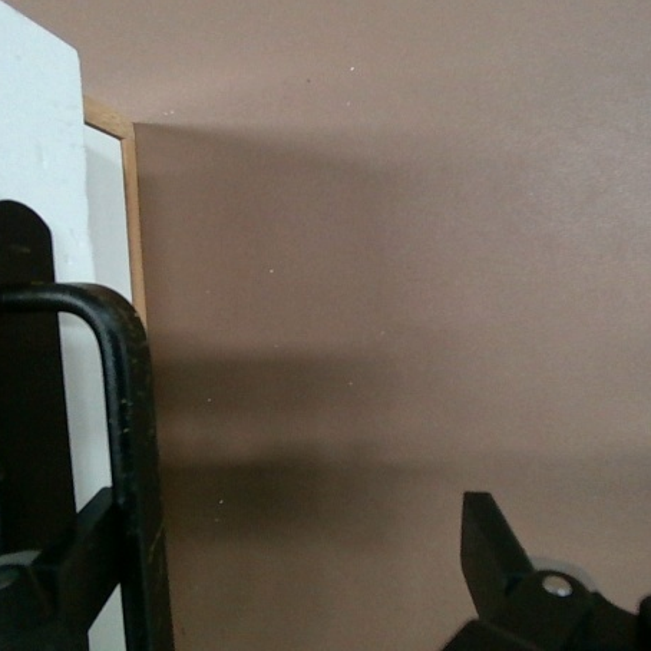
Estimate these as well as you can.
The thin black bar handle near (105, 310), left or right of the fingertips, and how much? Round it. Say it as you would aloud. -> Left two inches
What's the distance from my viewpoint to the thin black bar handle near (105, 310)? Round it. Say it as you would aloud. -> Five inches
